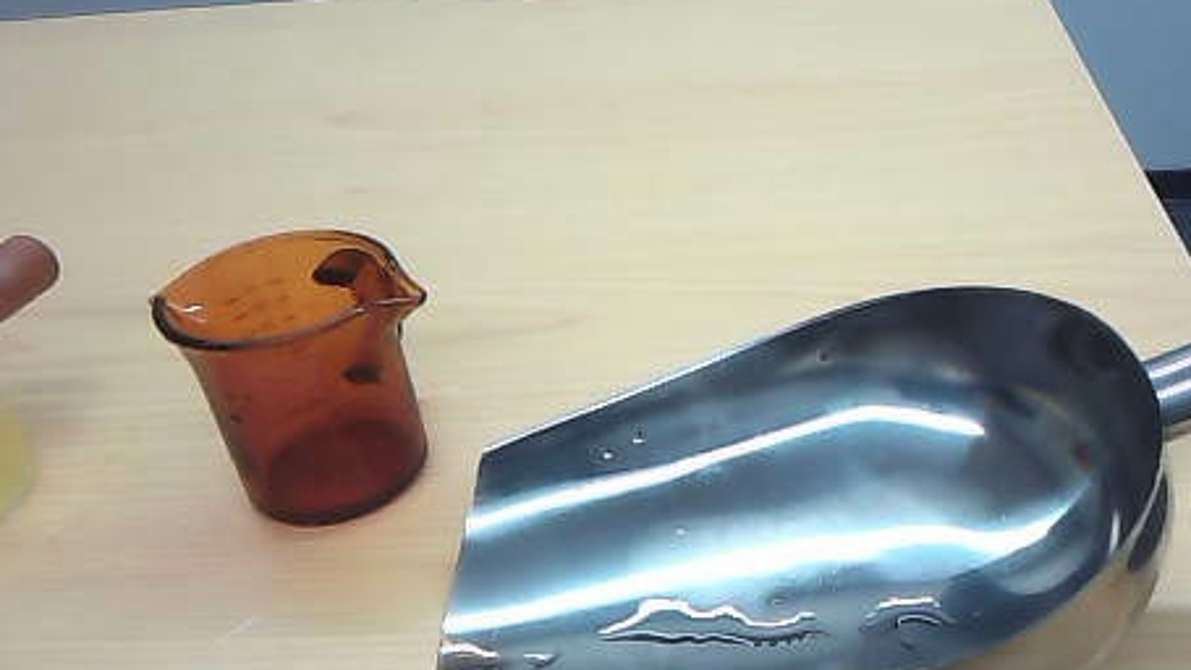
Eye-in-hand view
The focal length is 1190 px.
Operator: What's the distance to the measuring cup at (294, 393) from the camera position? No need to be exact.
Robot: The camera is 30 cm from the measuring cup at (294, 393).
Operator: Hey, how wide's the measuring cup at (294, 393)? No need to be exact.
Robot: 5 cm, roughly.
